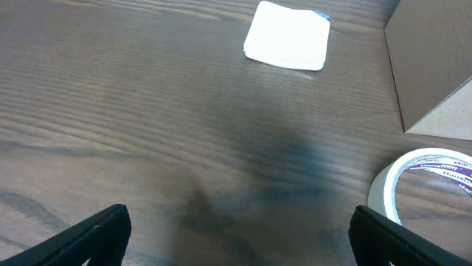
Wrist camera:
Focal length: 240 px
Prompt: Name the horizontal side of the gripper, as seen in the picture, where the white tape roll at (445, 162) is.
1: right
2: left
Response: 1

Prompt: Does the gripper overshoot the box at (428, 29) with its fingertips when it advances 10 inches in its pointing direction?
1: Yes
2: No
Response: 1

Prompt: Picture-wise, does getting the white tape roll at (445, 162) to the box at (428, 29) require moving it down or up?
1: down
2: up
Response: 2

